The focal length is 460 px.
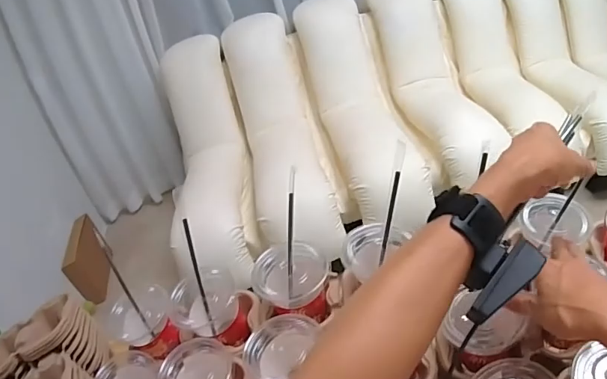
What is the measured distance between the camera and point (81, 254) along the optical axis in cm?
170.8

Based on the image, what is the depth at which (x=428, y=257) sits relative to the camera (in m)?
0.283

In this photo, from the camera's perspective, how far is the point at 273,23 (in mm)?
1787

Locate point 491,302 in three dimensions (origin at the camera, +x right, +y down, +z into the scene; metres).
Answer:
(0.130, 0.077, 0.295)

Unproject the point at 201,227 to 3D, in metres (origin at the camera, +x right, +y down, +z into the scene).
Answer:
(-0.312, 0.104, 1.377)

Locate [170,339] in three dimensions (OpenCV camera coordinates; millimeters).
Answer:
(-189, 192, 589)

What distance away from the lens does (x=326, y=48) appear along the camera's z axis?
179.3 cm

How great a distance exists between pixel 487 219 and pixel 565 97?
1562mm

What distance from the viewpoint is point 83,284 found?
5.372ft

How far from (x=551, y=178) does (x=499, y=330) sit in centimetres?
19.7

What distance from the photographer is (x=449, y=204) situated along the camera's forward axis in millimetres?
305

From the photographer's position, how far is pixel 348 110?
1793 mm

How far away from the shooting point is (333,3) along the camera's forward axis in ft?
5.801

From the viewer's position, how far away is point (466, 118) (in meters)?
1.232
